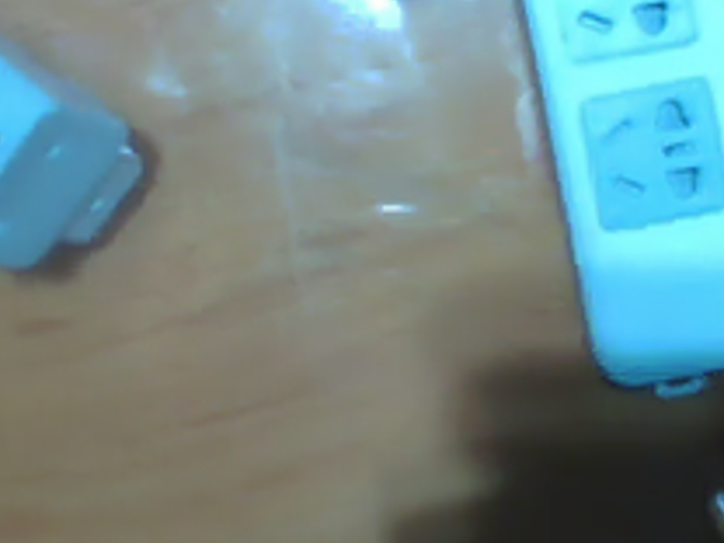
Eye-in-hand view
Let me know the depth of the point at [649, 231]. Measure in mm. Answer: About 387 mm.
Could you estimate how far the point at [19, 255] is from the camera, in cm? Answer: Estimated at 38.0 cm.
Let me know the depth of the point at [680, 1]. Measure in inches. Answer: 15.0 in.
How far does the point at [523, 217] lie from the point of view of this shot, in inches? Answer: Roughly 16.5 in from the viewpoint.
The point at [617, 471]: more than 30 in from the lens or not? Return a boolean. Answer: false
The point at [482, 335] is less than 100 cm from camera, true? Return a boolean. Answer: true
